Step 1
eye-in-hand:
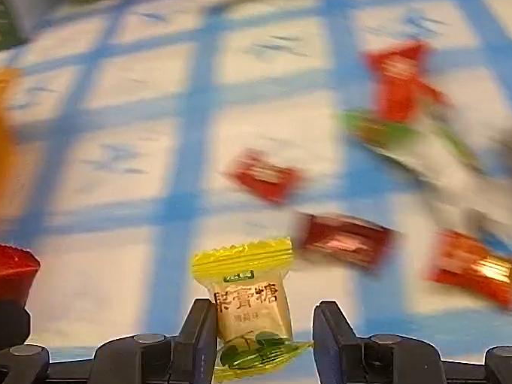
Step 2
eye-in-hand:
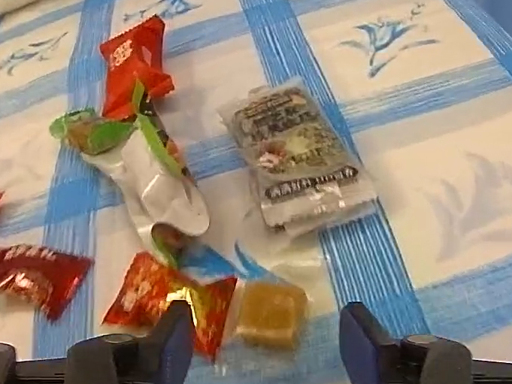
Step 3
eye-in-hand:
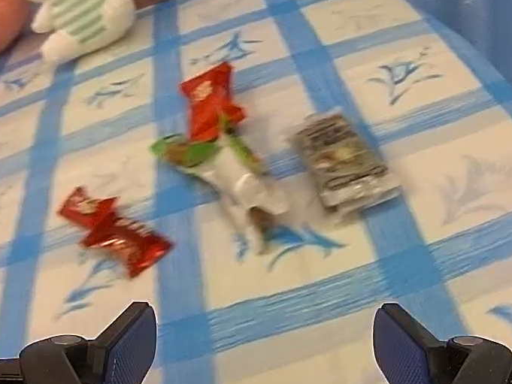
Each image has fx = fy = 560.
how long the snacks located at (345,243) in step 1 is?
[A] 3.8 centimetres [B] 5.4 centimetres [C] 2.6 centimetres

B

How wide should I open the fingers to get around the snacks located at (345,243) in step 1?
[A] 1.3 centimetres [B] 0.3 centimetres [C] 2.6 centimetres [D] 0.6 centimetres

C

